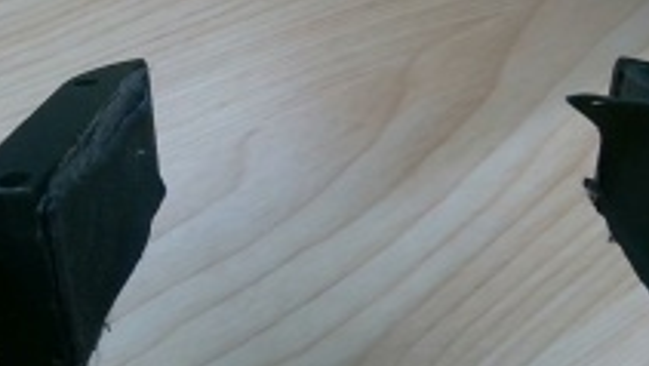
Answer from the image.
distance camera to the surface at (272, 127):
18 cm
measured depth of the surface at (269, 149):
18 cm
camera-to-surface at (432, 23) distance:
20 cm
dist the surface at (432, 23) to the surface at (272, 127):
6 cm
